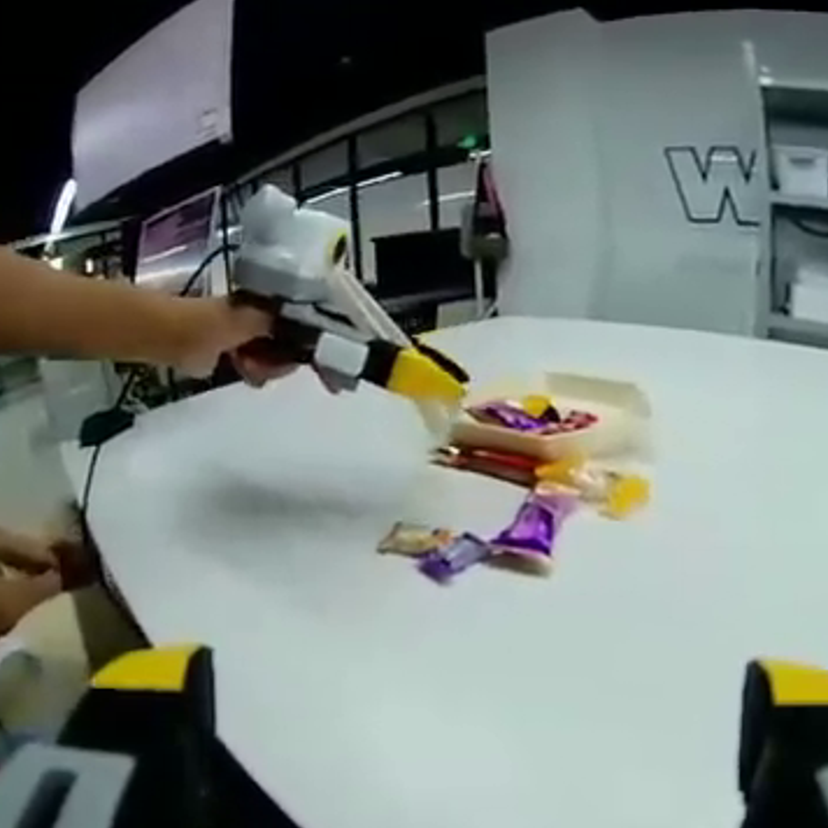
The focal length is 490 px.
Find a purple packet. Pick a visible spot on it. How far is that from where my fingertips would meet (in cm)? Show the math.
Where the fingertips would meet: at (511, 634), depth ≈ 12.8 cm
Purple packet: at (466, 550), depth ≈ 27.7 cm
Forward = object depth − fingertip depth = 27.7 − 12.8 = 14.9 cm
Right of the fingertips ≈ -1.4 cm
Down from the fingertips ≈ 1.1 cm
Straight-line distance = √(forward² + right² + down²) = √(14.9² + (-1.4)² + 1.1²) = 15.0 cm
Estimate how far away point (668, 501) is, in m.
0.332
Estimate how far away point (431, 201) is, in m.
3.533
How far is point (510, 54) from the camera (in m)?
2.263
